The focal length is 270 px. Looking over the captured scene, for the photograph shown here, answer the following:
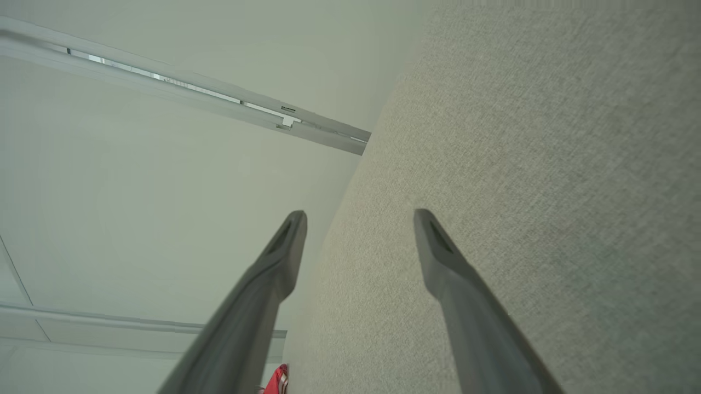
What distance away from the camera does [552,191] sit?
13.1 cm

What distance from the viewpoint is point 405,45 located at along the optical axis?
0.584 m

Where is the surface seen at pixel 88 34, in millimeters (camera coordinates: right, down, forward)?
(-513, -317, 505)

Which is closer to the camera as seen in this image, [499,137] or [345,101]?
[499,137]

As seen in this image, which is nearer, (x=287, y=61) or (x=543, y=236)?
(x=543, y=236)

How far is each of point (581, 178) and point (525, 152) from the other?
0.108 ft

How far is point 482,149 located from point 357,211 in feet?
0.672

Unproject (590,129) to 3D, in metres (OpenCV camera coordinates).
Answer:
(0.111, -0.030, 0.121)

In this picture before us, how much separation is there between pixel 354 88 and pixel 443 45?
1.282 ft

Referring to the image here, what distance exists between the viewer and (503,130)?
166 mm

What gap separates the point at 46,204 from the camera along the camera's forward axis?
0.619m

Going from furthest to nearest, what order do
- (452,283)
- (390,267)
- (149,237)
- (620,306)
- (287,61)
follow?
(149,237), (287,61), (390,267), (620,306), (452,283)

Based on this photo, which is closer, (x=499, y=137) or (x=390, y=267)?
(x=499, y=137)

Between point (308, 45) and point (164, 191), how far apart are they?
505mm

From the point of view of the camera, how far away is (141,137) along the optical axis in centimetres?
60.5

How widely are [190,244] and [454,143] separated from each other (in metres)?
0.808

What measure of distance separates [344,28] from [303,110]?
196mm

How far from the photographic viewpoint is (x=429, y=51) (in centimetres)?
28.9

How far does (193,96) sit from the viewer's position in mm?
577

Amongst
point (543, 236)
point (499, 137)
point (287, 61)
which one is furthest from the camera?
point (287, 61)

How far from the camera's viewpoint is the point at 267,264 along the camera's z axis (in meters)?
0.081

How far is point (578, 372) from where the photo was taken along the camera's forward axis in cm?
10.6

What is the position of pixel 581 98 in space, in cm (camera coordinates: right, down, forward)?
(11.2, -4.7, 12.7)
